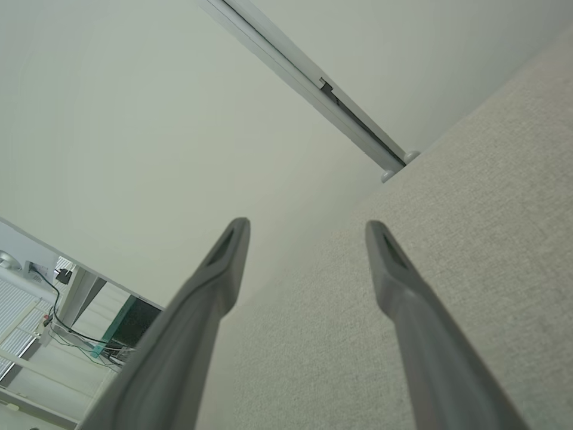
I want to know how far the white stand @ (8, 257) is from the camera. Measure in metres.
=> Roughly 1.562 metres from the viewpoint.
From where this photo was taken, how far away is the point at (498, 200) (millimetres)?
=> It's 212 millimetres away.
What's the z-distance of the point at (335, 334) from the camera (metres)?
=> Looks like 0.276 metres.
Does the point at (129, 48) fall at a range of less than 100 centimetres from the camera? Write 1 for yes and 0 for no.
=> 1
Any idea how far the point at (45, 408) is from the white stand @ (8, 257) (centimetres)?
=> About 181.0 centimetres.
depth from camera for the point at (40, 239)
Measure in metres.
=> I'd say 1.055 metres.
